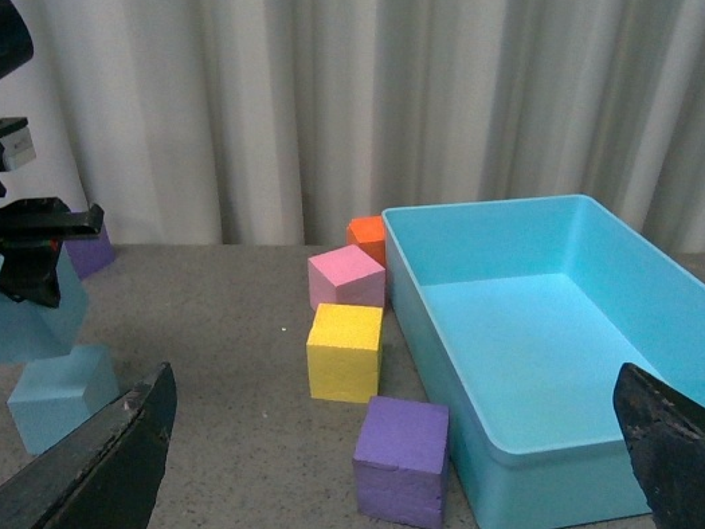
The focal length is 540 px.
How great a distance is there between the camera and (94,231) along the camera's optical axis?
0.306 meters

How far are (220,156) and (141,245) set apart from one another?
161 mm

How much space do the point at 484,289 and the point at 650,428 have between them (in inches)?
21.11

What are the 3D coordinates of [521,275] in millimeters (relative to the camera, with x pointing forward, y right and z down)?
(639, 201, 14)

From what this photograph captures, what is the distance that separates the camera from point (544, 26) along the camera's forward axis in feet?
2.006

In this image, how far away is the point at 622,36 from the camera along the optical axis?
0.591 meters

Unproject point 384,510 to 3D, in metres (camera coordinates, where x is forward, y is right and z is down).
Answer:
(0.366, 0.022, 0.168)

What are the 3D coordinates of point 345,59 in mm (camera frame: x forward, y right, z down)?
(627, -8, -242)

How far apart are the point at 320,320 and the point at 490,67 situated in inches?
13.74

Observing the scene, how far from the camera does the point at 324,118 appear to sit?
0.674 meters

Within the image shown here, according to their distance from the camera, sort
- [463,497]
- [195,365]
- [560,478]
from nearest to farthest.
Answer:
1. [560,478]
2. [463,497]
3. [195,365]

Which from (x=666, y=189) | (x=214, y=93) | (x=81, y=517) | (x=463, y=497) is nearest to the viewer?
(x=81, y=517)

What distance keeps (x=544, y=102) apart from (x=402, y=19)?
0.656 ft

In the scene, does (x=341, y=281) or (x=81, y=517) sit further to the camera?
(x=341, y=281)

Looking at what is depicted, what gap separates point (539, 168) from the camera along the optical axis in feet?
2.252

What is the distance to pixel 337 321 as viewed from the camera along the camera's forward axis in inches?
18.08

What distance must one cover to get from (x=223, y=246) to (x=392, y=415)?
40.6 centimetres

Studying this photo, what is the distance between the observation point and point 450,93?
25.31 inches

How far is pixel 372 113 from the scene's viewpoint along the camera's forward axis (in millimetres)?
640

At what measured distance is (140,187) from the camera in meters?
0.666

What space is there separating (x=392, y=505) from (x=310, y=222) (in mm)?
453

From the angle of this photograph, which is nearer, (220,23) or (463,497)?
(463,497)

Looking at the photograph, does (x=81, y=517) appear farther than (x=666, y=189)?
No
